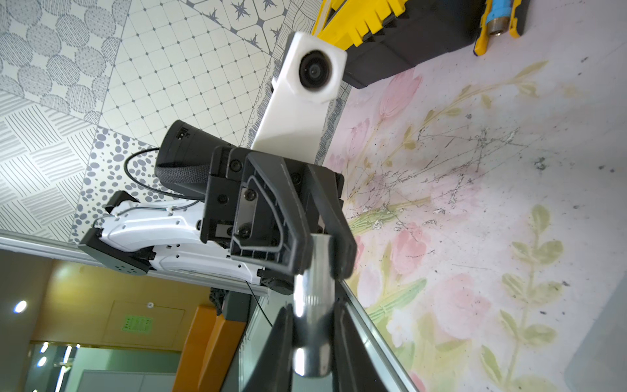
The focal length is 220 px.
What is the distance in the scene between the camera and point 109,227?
320 mm

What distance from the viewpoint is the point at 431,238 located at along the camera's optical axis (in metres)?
0.302

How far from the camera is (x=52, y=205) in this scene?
0.569m

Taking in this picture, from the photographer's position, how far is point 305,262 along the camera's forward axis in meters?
0.084

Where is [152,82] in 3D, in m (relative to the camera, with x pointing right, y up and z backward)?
(-0.406, 0.261, -0.565)

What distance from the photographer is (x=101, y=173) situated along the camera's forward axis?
58.5cm

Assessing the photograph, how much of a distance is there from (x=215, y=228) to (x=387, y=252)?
29.3 cm

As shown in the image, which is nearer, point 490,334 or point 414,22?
point 490,334

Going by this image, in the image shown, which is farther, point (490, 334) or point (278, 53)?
point (278, 53)

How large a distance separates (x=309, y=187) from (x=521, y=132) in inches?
10.40

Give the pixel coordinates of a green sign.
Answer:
(137,324)

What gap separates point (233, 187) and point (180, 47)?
603 millimetres

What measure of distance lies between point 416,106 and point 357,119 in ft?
0.680

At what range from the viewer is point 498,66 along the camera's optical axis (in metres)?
0.288

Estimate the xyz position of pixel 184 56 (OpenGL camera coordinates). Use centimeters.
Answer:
(-32.6, 32.8, -57.0)

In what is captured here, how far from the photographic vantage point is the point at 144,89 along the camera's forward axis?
0.564 meters

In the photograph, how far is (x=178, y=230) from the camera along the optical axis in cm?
29.3

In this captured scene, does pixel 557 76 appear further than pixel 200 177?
Yes
